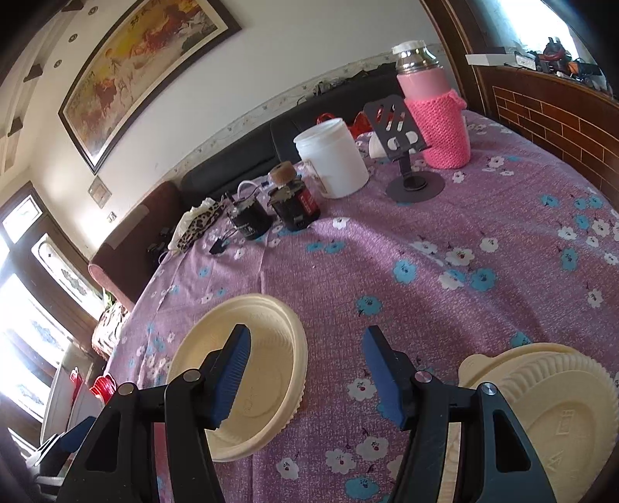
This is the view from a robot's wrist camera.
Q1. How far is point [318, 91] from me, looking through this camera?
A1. 119.7 centimeters.

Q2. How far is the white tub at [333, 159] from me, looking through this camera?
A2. 30.8 centimeters.

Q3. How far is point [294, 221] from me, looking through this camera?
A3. 33.2 centimeters.

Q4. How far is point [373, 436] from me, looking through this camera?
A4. 12.4 centimeters.

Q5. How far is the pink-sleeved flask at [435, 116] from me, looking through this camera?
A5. 21.9 centimeters.

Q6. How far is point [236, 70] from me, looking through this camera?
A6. 113.1 centimeters.

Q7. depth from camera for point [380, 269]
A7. 22.1 centimeters.

